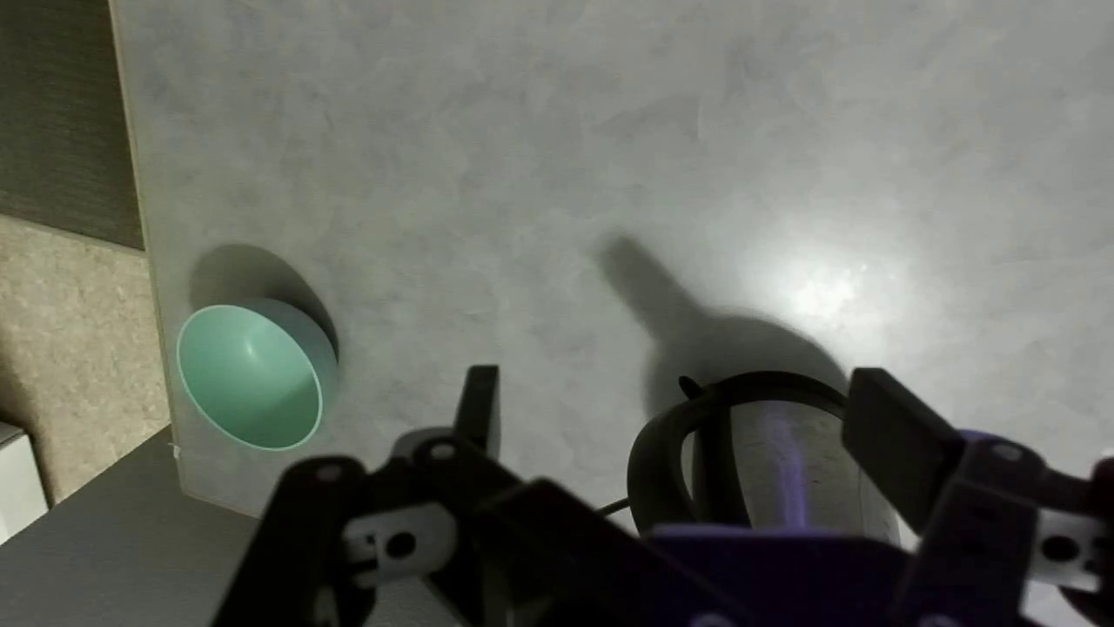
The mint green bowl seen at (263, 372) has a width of 0.15 m.
